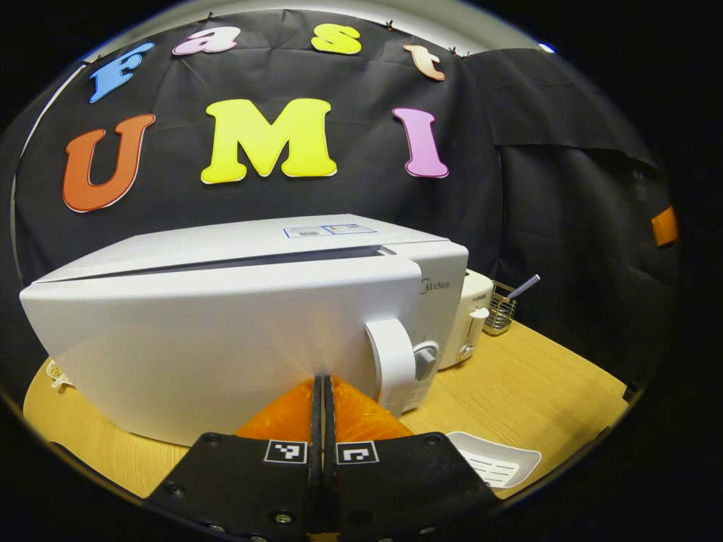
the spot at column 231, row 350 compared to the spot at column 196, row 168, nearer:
the spot at column 231, row 350
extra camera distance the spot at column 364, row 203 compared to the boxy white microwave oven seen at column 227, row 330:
554mm
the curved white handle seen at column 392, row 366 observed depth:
119mm
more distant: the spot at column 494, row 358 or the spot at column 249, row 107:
the spot at column 249, row 107
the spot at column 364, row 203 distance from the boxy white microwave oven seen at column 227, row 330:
613mm
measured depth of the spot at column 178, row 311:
91mm
